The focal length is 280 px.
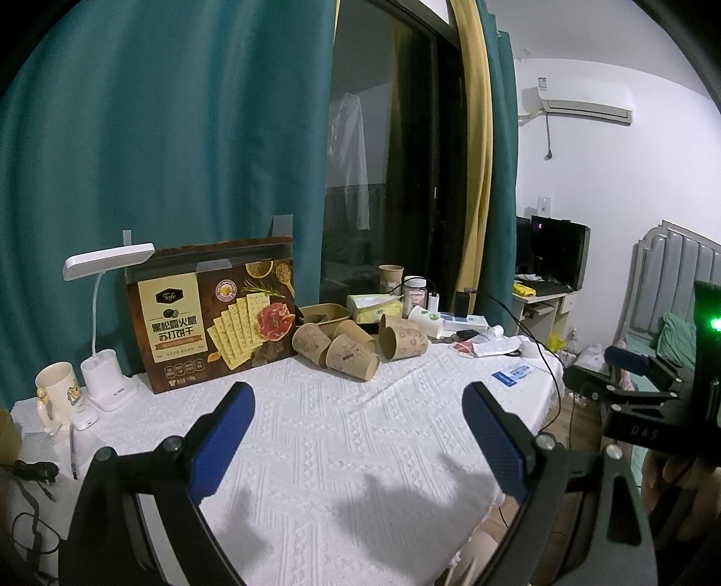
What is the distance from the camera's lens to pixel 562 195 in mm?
1543

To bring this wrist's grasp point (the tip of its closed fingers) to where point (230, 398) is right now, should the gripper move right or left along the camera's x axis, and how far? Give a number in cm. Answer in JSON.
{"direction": "left", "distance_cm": 4.9}

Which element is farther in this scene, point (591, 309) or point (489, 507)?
point (591, 309)

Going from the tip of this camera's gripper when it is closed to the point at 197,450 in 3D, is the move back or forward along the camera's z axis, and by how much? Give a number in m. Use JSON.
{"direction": "back", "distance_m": 0.064}

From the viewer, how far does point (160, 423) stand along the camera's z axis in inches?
13.20

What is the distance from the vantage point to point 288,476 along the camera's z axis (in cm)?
29.4

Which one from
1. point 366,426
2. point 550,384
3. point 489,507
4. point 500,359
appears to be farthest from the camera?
point 500,359

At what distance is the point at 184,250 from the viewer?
392 millimetres

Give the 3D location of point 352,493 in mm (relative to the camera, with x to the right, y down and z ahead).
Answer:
(-5, 222, 276)

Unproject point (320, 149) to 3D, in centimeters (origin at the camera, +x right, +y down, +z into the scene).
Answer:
(-8.2, -35.1, 54.3)

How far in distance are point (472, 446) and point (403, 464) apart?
0.110 meters

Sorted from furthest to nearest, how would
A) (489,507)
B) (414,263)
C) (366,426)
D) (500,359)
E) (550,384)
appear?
(414,263), (500,359), (550,384), (366,426), (489,507)

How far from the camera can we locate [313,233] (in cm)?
63.3

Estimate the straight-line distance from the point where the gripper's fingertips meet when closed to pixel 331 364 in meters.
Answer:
0.398

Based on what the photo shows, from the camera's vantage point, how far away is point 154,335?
384mm

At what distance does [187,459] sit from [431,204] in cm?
131.5

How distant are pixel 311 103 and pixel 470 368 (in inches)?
26.54

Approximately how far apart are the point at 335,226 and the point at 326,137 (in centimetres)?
90.4

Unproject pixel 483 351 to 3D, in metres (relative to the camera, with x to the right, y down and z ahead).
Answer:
(0.295, 0.103, 0.595)

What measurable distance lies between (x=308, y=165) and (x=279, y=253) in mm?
216

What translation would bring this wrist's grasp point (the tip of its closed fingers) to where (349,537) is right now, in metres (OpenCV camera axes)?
(-0.008, 0.207, 0.087)

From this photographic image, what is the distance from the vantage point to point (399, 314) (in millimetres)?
697

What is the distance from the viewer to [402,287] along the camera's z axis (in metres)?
0.818

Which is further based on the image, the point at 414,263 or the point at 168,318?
the point at 414,263

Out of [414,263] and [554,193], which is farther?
[554,193]

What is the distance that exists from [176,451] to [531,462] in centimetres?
10.9

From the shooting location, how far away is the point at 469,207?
1044 mm
